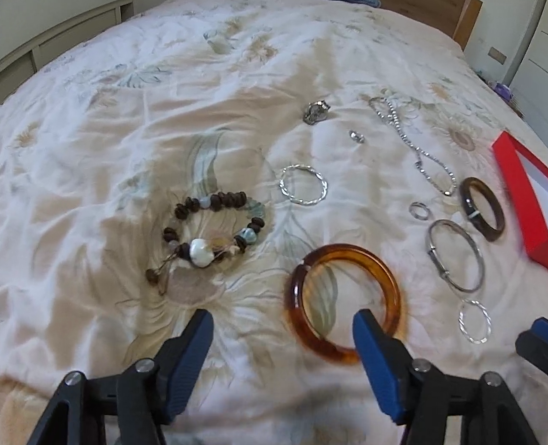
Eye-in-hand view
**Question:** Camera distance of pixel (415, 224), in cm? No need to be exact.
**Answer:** ~20 cm

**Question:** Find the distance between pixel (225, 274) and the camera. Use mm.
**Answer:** ~159 mm

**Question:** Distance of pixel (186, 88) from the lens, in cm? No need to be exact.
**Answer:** ~27 cm

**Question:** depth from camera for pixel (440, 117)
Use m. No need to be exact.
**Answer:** ~0.33 m

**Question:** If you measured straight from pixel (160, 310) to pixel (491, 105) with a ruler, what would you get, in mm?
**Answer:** ~872 mm

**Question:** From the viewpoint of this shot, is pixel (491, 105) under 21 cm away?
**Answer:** no

